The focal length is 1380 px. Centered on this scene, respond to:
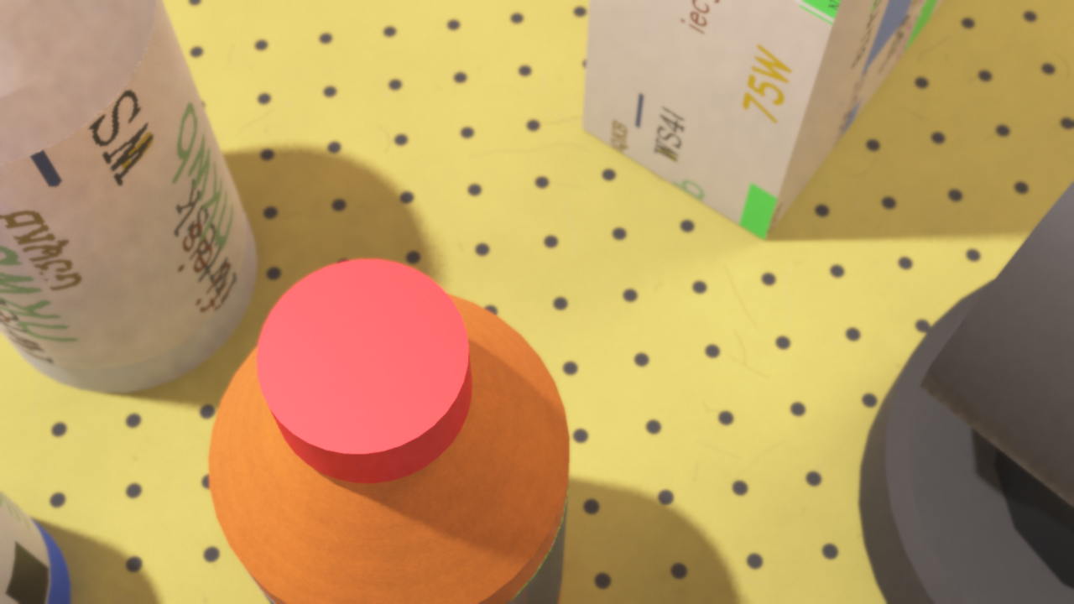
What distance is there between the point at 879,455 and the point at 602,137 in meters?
0.114

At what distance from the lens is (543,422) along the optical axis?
227mm

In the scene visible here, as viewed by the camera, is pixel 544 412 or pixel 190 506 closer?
pixel 544 412

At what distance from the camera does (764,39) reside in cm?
28.8

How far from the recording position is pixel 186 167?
0.284 m

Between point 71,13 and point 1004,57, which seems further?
point 1004,57

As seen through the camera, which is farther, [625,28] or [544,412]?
[625,28]

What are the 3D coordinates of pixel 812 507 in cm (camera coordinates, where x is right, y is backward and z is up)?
(6.4, -32.2, -4.8)

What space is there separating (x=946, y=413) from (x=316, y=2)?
0.204 meters

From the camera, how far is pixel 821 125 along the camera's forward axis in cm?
32.7

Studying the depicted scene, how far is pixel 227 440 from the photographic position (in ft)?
0.739

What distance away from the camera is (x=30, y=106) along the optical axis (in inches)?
9.14

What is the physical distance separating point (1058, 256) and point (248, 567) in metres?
0.136

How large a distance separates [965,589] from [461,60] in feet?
0.624

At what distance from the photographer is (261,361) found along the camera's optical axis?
195mm

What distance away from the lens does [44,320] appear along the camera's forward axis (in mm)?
296

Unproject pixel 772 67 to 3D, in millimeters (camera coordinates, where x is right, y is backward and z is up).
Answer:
(50, -294, 50)

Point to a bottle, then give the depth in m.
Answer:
[392,449], 0.190 m
